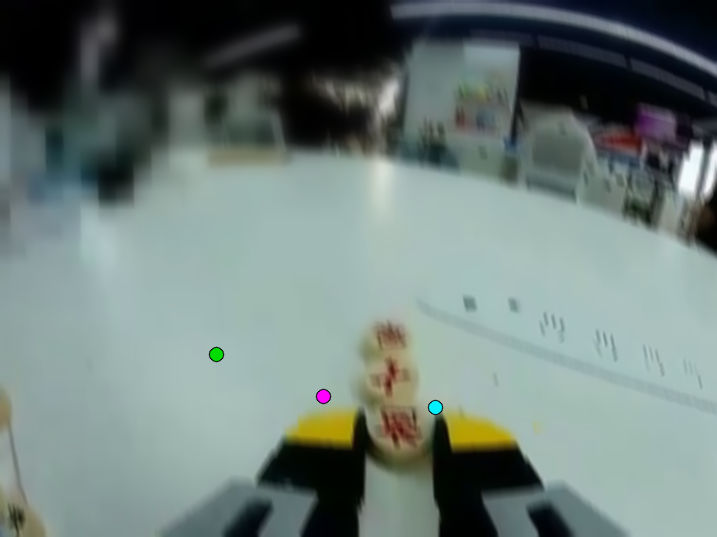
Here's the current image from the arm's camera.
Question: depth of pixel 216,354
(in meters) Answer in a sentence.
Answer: That's 0.157m.

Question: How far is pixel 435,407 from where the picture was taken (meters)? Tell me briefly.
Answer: Estimated at 0.131m.

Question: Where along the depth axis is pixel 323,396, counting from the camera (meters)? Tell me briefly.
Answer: Roughly 0.137m.

